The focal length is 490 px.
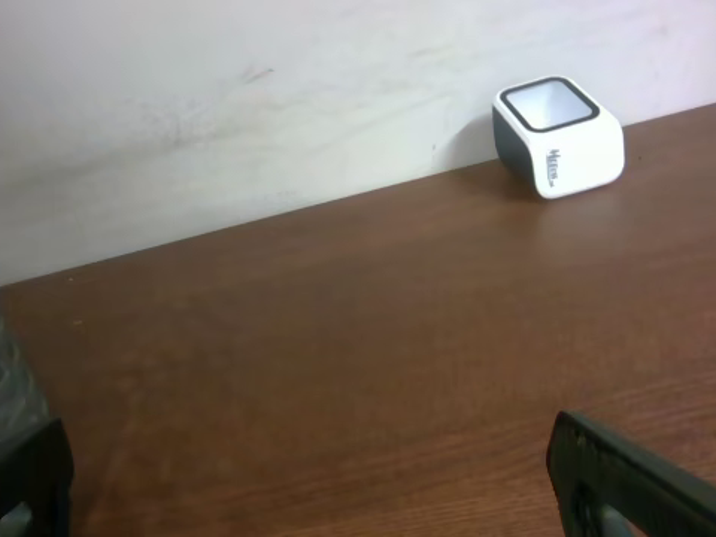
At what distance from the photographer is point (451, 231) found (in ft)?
1.612

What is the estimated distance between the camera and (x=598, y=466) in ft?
0.272

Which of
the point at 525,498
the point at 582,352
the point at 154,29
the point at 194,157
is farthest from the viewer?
the point at 194,157

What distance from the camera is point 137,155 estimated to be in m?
0.576

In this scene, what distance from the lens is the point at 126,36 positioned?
51.3 cm

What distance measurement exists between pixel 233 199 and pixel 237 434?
0.366 metres

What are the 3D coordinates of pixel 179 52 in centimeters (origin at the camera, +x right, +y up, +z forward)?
(-20.1, 24.3, 52.7)

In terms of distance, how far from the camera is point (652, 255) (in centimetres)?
39.1

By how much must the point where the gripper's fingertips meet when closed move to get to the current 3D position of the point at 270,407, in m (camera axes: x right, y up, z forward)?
(-0.052, -0.064, 0.240)

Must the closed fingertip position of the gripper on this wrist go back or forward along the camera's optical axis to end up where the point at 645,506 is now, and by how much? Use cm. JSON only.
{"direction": "back", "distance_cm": 2.2}

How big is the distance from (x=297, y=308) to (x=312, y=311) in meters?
0.018

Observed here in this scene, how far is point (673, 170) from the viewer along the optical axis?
498 mm

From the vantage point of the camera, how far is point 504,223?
0.482 meters

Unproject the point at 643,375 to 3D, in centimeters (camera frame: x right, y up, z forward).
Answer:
(16.7, -6.3, 29.9)

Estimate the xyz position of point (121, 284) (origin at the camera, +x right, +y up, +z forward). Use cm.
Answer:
(-28.4, -1.9, 55.8)

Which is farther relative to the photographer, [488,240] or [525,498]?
[488,240]

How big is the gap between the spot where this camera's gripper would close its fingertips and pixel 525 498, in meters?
0.196

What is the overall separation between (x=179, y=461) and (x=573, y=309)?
0.292 m

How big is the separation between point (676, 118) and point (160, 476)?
2.179 feet

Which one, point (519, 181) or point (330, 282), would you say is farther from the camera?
point (519, 181)

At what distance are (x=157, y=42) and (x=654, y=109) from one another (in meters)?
0.589

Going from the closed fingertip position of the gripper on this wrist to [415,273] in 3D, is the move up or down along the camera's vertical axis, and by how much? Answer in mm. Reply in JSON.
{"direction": "up", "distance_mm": 29}

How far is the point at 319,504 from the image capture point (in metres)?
0.266

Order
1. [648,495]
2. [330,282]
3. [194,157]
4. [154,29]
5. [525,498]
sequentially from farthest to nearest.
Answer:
[194,157] → [154,29] → [330,282] → [525,498] → [648,495]

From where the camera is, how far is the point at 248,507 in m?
0.271

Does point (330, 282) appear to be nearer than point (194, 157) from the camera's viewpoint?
Yes

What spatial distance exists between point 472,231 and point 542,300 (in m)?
0.127
